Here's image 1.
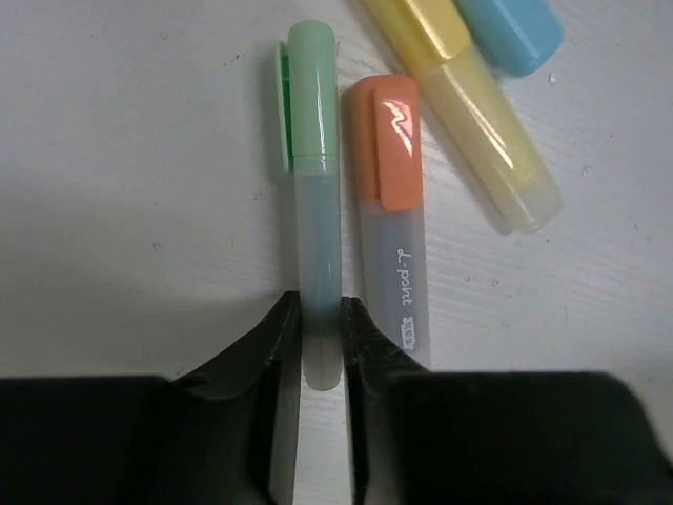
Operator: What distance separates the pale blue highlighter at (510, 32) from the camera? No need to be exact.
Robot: 0.14 m.
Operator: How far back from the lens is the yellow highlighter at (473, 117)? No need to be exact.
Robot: 0.15 m.
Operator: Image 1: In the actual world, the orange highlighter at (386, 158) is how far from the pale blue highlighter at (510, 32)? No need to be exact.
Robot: 0.06 m.
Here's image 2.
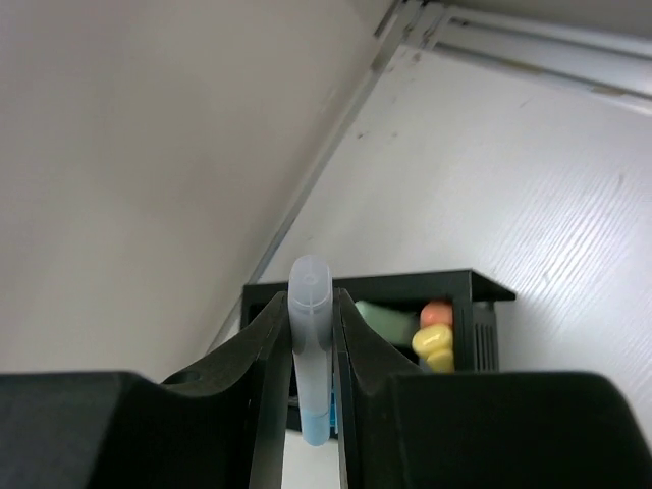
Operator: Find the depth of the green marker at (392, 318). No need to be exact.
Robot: 0.27 m.
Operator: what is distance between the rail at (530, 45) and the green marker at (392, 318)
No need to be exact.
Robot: 0.30 m.
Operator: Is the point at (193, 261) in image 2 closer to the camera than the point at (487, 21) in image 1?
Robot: Nope.
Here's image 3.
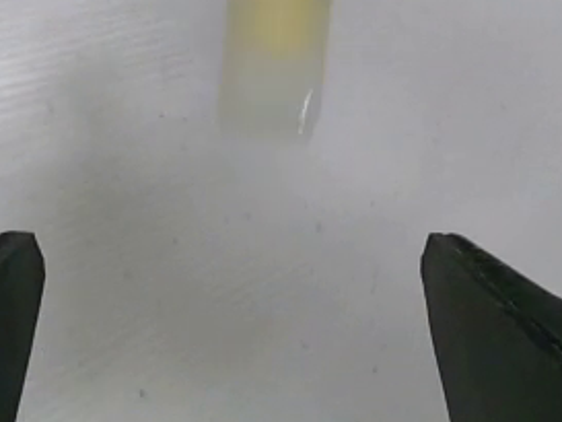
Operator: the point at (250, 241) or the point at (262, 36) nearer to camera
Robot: The point at (262, 36).
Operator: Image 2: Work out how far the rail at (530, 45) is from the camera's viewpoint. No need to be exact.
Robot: 0.37 m.
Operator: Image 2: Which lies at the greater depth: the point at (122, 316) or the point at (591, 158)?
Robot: The point at (122, 316).
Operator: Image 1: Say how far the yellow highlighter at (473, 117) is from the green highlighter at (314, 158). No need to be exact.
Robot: 0.06 m.
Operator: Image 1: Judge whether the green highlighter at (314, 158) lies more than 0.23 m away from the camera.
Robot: Nope.
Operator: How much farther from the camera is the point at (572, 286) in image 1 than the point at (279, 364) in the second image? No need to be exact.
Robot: 0.09 m.
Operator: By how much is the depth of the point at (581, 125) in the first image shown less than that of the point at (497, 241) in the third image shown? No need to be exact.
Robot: 0.23 m.
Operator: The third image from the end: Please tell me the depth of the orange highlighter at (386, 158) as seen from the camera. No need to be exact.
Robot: 0.14 m.
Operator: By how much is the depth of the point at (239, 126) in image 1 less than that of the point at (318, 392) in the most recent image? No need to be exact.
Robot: 0.18 m.
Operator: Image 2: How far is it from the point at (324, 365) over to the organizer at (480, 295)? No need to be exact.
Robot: 0.18 m.
